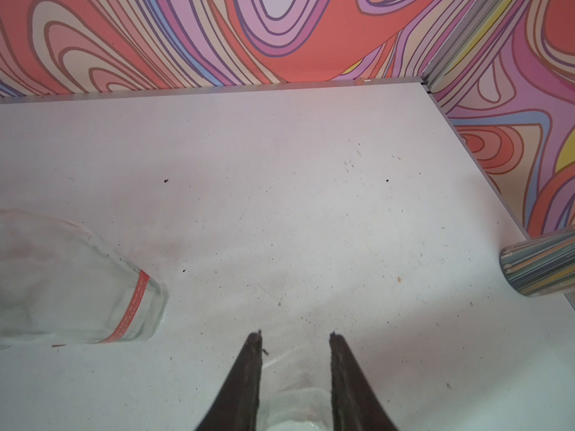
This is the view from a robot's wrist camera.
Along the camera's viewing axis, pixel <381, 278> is 0.360 m out.
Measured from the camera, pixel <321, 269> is 0.344 m away.
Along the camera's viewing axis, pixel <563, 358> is 0.373 m out.
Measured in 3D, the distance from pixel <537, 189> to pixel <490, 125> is 0.164 m.
